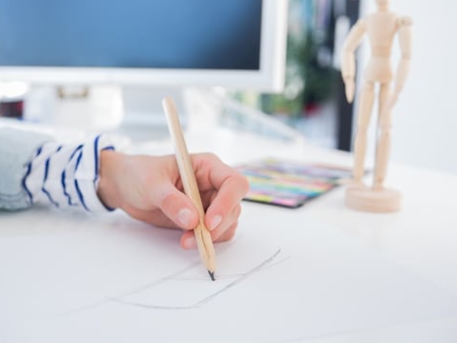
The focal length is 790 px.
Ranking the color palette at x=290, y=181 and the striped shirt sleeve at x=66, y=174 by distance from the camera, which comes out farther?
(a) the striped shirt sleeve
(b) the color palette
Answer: b
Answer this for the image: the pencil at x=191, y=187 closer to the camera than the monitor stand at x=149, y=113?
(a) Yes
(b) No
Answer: a
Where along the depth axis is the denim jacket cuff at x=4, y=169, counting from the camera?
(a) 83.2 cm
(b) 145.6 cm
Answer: a
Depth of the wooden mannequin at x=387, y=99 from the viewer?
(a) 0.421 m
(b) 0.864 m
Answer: b
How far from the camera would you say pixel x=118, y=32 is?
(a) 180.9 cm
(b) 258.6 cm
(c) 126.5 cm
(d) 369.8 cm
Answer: c
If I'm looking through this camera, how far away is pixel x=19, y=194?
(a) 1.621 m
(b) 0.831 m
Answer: b
